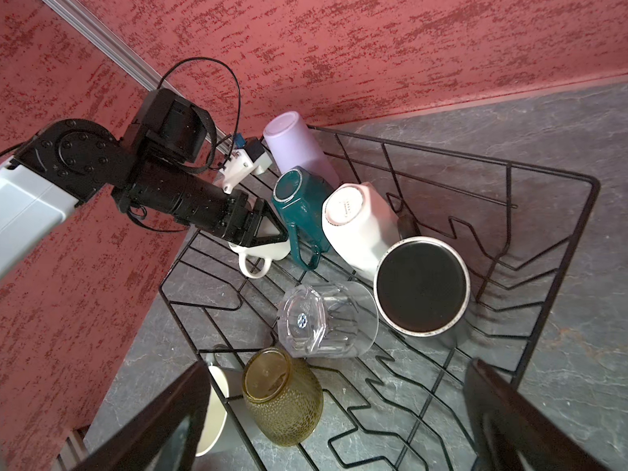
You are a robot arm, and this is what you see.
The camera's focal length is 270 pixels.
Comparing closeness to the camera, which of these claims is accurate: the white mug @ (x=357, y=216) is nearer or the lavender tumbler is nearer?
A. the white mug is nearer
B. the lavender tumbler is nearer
A.

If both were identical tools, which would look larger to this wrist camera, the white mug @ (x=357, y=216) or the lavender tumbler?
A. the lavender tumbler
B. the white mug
B.

